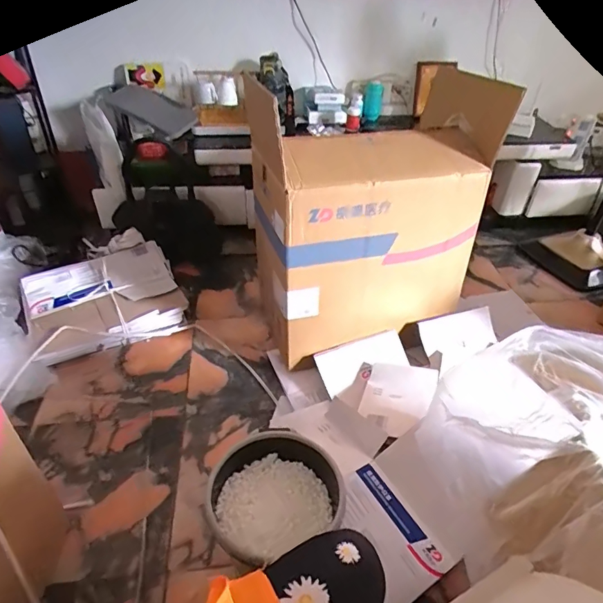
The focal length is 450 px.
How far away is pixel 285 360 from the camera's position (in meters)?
1.286

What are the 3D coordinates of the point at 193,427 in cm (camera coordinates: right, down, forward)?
(-27.8, 32.6, 115.7)

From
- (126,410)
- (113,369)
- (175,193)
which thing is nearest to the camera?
(126,410)

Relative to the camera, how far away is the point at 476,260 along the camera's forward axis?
1772 millimetres

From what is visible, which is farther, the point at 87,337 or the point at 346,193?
the point at 87,337

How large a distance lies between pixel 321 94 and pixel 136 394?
4.536 ft

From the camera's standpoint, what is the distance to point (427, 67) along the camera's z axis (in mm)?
1878

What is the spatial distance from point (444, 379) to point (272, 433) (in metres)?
0.344

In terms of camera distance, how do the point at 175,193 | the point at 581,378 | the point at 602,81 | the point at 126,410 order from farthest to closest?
the point at 602,81 → the point at 175,193 → the point at 126,410 → the point at 581,378

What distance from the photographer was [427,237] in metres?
1.159

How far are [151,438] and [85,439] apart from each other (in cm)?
17.2

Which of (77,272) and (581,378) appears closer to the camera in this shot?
(581,378)

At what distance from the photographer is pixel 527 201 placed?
1876 millimetres

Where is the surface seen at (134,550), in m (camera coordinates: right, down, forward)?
(-0.345, 0.514, 0.925)

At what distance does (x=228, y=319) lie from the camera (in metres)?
1.476

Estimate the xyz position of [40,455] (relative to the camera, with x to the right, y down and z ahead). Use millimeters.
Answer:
(-633, 373, 1086)

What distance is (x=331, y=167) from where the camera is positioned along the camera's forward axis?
111.5cm

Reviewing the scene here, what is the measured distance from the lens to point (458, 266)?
1223 millimetres

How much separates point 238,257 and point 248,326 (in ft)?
1.166

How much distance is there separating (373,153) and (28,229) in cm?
133.9

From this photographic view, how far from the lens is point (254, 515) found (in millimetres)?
802

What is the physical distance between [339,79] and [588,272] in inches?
49.14

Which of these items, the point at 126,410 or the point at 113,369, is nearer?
the point at 126,410
